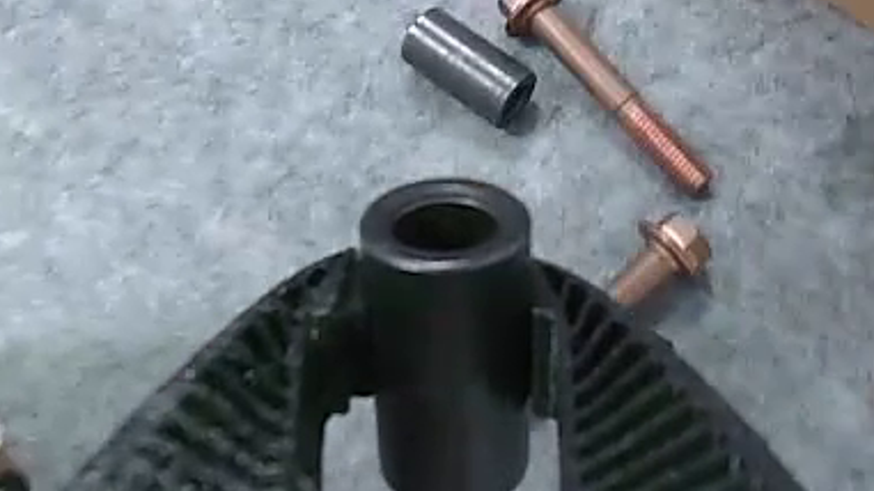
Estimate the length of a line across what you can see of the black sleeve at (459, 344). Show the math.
True size ≈ 2.1 cm
Edges: (359, 343), (534, 346)
Size in pixels = √((534 - 359)² + (346 - 343)²) = 175 px
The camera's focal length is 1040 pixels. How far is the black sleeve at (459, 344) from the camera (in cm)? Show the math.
Distance = focal length · true size / size in pixels = 1040 · 2.1 / 175 = 12.5 cm
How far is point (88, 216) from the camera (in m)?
0.277
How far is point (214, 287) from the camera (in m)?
0.268
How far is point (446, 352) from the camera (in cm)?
12.4
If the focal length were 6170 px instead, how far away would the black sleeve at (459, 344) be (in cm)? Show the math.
Distance = focal length · true size / size in pixels = 6170 · 2.1 / 175 = 74.0 cm
